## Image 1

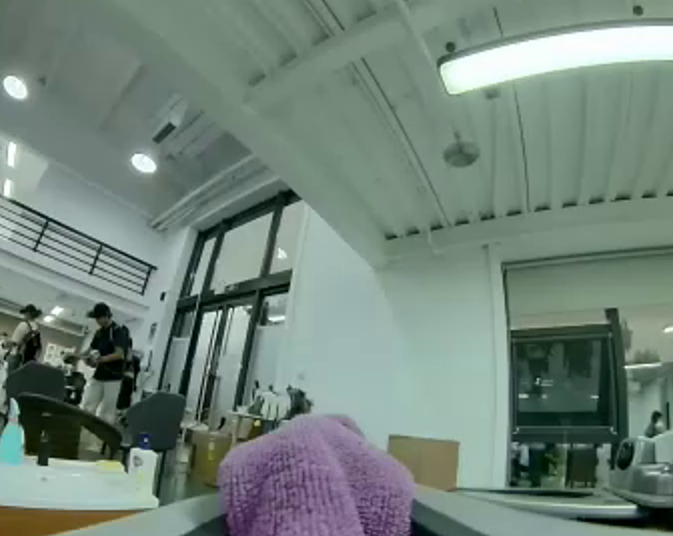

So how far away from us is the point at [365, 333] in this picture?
296 cm
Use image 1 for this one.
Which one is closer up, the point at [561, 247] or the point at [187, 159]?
the point at [561, 247]
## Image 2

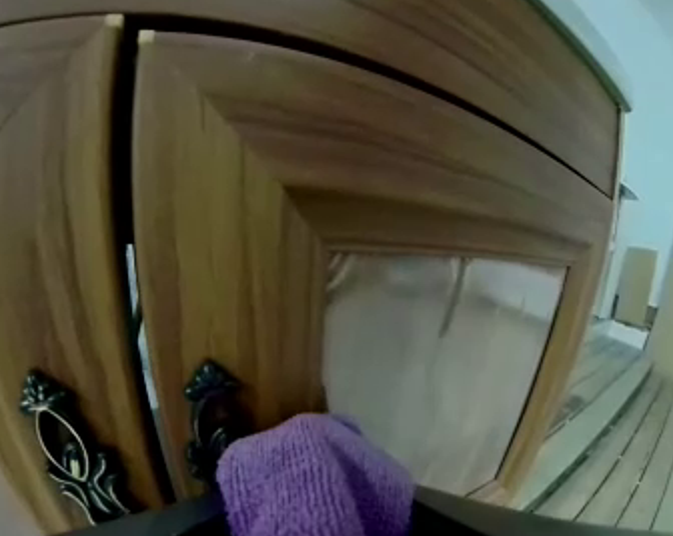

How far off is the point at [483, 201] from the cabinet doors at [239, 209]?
9 cm
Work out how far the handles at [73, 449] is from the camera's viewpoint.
5 cm
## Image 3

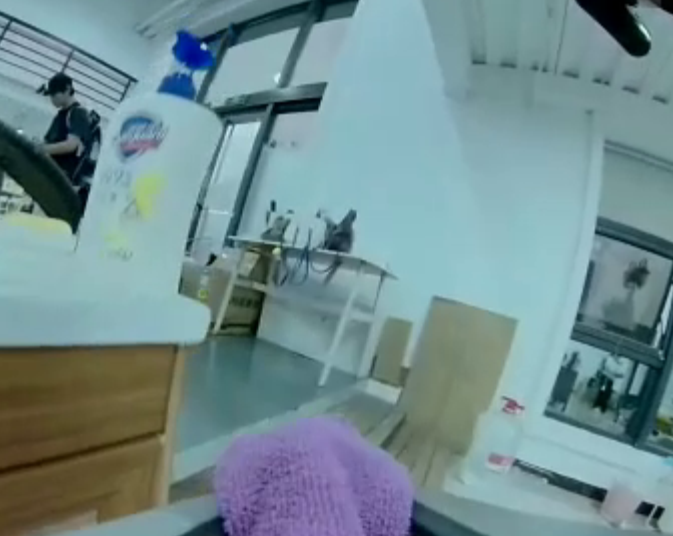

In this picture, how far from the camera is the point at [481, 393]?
182 cm
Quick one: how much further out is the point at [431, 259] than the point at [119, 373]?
207 cm
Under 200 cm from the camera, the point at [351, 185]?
no
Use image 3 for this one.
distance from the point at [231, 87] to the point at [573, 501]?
577 cm
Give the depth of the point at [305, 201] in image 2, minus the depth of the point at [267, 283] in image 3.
-235 cm
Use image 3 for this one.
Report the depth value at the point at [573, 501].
127 cm
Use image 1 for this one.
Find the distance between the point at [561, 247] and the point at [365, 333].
200 cm
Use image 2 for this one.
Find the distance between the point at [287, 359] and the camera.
8 cm
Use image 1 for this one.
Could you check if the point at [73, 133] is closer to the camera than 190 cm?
no
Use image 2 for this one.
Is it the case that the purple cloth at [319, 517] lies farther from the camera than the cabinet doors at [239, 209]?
no
